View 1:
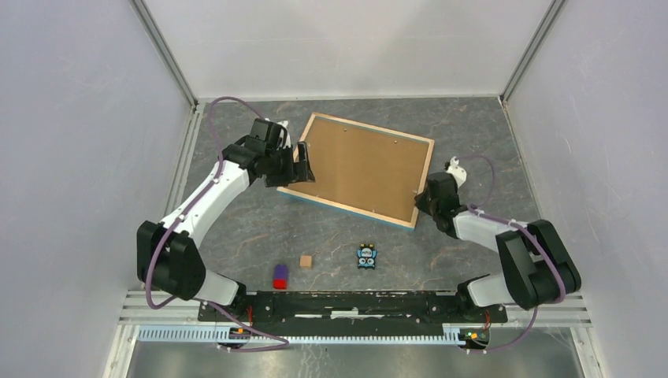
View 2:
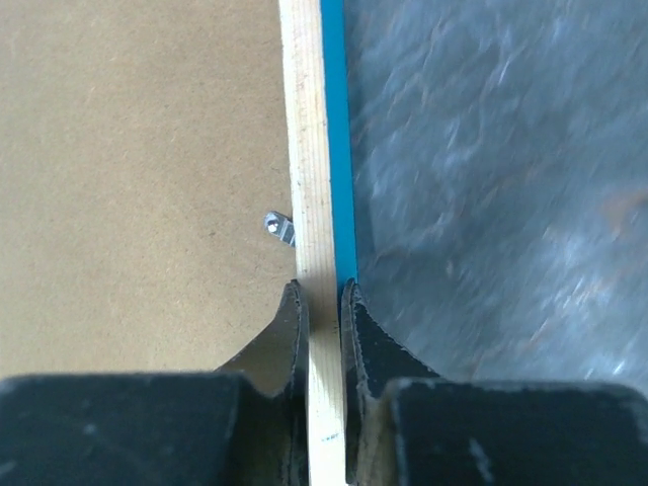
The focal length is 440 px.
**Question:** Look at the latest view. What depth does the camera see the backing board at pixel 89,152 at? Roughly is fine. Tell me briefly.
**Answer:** I'd estimate 20 cm.

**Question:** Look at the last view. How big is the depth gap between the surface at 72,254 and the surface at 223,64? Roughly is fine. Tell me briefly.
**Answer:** Just about 5 cm.

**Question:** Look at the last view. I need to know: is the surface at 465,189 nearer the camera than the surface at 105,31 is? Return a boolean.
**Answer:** true

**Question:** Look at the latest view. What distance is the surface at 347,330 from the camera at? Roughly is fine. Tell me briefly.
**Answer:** 10 cm or so.

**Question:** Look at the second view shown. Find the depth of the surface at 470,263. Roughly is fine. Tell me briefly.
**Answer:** Its depth is about 14 cm.

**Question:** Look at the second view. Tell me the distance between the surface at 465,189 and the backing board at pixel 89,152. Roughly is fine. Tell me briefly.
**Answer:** Around 16 cm.

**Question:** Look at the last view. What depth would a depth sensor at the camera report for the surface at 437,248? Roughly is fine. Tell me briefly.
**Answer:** Estimated at 15 cm.

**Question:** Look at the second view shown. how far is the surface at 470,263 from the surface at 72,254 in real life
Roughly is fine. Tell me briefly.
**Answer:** Around 18 cm, point to point.

